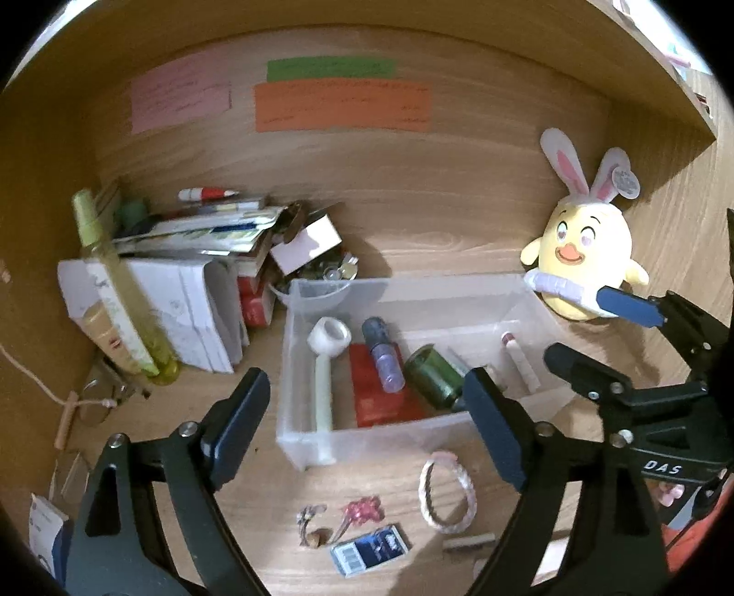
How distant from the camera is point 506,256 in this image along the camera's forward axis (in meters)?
0.420

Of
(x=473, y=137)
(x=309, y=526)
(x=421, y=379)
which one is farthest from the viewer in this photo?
(x=473, y=137)

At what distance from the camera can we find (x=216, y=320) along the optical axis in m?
0.225

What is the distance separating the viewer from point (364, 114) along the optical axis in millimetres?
276

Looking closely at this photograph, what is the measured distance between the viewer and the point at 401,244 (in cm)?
38.7

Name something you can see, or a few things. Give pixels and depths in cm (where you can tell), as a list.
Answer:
- dark cap (375, 330): 28.7 cm
- clear plastic bin (404, 436)
- bracelet (447, 493)
- red packet (376, 404): 22.4 cm
- yellow-green bottle (119, 294)
- yellow bunny plush (583, 262): 28.3 cm

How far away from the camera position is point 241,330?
28.9 cm

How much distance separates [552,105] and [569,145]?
0.213 ft

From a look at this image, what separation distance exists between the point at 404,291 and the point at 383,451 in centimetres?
16.1

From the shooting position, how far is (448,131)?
296 mm

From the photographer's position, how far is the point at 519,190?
0.351 metres

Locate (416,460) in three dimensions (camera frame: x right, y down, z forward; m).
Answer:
(0.042, 0.139, 0.208)

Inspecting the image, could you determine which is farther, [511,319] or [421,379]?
[511,319]

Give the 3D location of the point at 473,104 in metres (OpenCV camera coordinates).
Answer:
(0.132, -0.239, 0.273)

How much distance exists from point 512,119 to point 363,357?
14.11 inches

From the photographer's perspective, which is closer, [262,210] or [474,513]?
[474,513]

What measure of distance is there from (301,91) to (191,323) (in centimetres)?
27.0

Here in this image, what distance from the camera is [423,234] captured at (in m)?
0.382
